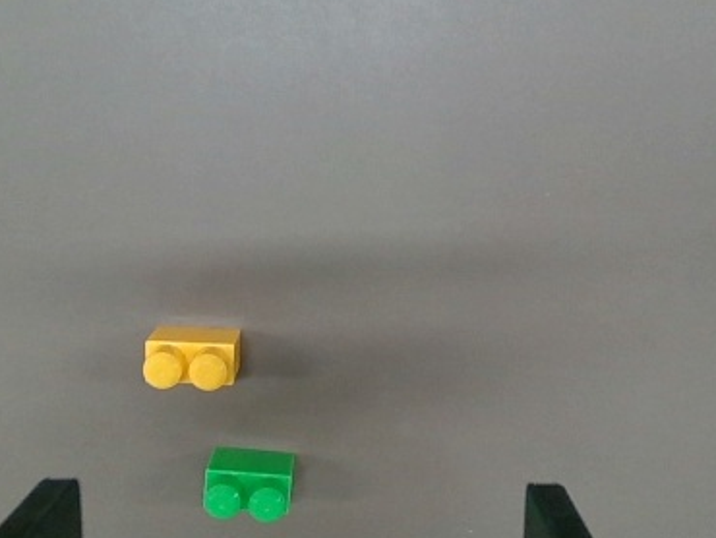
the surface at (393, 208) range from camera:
55.5cm
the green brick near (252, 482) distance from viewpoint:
55.0cm
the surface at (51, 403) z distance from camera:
57.8cm
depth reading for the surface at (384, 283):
56.7cm
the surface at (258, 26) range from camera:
52.2cm
